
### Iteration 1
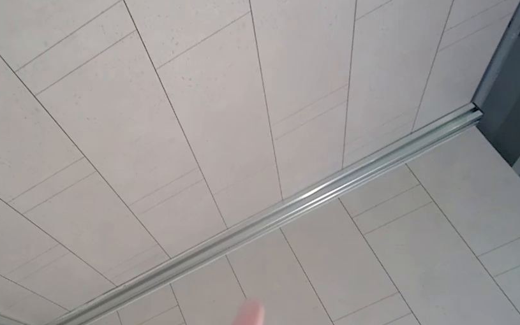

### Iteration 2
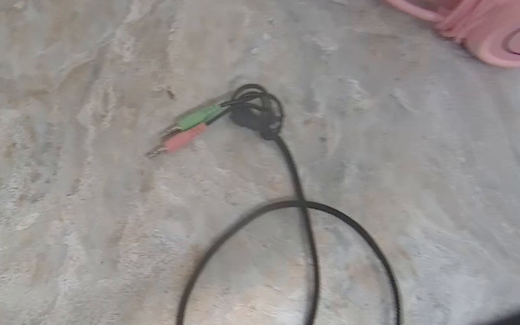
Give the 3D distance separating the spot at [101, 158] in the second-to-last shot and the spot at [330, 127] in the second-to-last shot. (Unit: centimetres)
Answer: 39.5
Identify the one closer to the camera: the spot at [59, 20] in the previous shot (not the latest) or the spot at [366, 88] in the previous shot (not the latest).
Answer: spot at [59, 20] in the previous shot (not the latest)

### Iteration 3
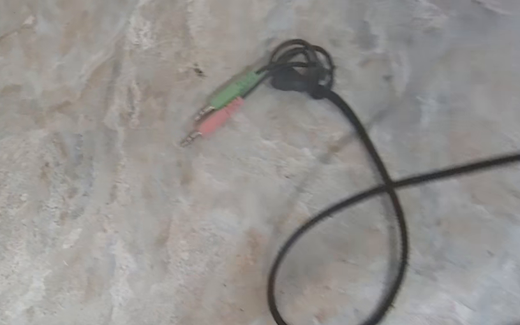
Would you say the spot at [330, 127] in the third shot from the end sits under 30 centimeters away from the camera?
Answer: No

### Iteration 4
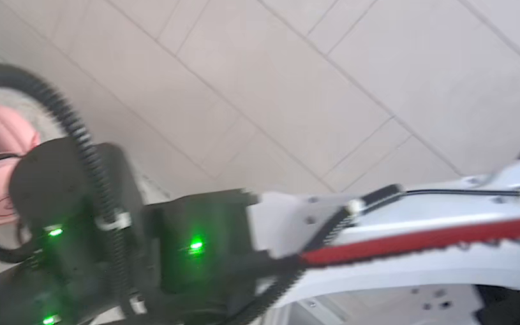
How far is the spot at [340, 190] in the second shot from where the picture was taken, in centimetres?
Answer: 36.8
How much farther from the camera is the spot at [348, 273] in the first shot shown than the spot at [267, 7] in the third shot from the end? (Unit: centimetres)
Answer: 48.0
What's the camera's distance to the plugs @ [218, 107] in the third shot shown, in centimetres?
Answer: 30.3
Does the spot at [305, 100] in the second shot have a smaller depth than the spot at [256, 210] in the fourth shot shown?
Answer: No
